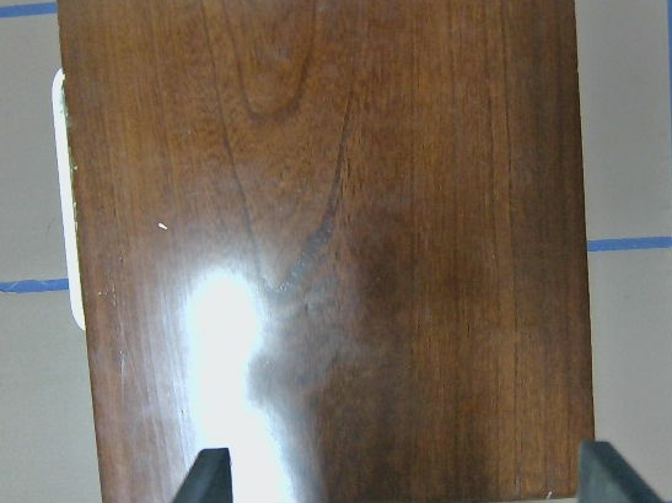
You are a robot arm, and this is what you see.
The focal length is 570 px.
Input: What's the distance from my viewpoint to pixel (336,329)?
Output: It's about 29.3 cm away.
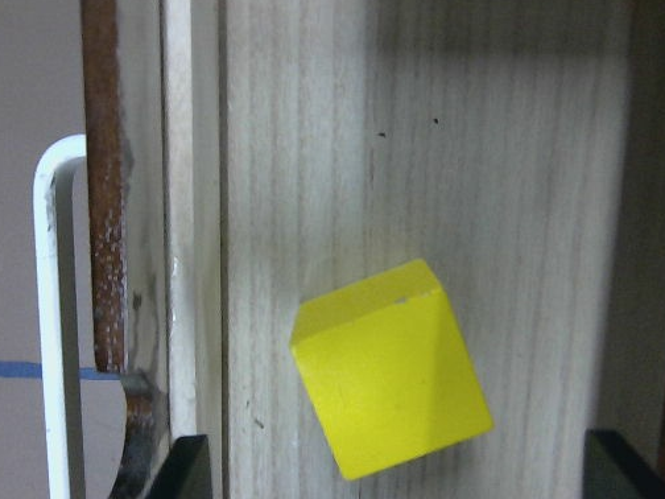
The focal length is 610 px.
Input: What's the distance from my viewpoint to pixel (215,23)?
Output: It's about 20.9 cm away.
